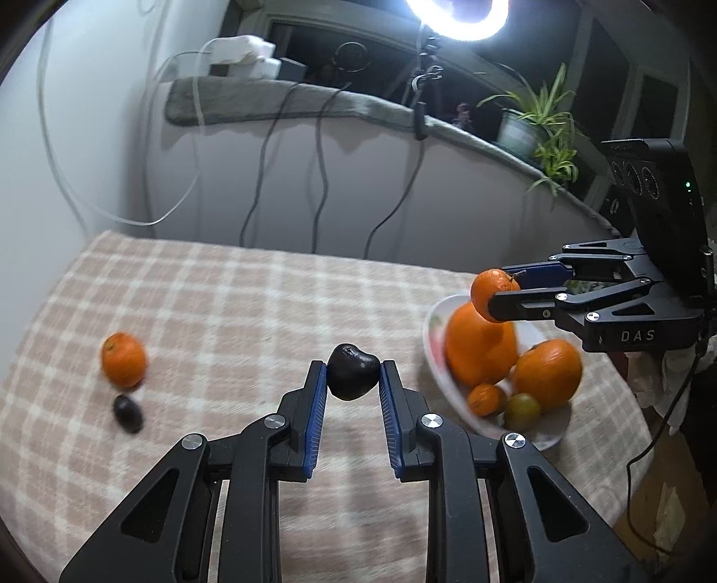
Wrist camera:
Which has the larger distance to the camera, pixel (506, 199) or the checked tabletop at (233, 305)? Looks like pixel (506, 199).
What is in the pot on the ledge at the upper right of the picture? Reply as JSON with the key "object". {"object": "green leafy plant"}
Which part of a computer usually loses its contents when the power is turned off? The RAM
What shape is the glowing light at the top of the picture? It is shaped like a ring.
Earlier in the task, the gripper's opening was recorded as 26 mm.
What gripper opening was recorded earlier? 26 mm
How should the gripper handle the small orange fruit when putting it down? Hold it gently so it isn't squashed, and lower it before letting go.
